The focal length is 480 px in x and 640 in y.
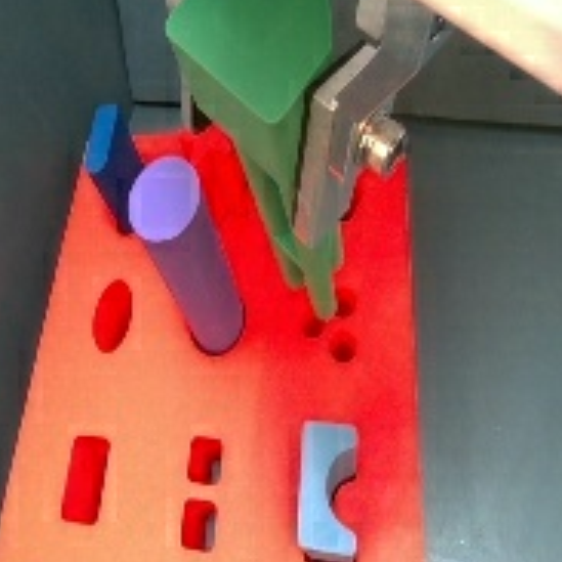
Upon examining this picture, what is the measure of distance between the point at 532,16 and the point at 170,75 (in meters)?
0.381

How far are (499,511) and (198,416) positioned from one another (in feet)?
0.571

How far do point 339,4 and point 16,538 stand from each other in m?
0.344

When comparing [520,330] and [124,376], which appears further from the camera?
[520,330]

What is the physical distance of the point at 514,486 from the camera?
0.290m

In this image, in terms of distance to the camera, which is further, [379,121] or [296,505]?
[296,505]

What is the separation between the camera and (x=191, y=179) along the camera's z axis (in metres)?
0.203

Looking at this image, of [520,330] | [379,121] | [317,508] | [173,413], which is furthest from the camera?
[520,330]

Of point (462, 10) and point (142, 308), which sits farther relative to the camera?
point (142, 308)

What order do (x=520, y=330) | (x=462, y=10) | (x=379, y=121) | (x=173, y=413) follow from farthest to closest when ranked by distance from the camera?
1. (x=520, y=330)
2. (x=173, y=413)
3. (x=379, y=121)
4. (x=462, y=10)

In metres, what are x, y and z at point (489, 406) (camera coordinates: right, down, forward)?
(0.125, 0.057, 0.306)

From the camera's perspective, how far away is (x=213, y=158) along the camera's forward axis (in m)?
0.272

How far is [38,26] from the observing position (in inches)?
12.92

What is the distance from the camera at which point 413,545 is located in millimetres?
240

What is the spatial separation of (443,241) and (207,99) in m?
0.253

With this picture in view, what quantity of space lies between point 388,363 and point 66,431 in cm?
18.9

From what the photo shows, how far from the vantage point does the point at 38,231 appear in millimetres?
337

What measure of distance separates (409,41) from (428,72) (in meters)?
0.283

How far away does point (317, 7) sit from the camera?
0.120 metres

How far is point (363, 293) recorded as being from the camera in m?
0.285

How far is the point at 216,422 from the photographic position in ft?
0.884

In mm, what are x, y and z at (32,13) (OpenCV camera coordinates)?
(-179, -145, 323)

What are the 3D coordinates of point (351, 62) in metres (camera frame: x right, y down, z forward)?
(0.016, -0.039, 0.114)
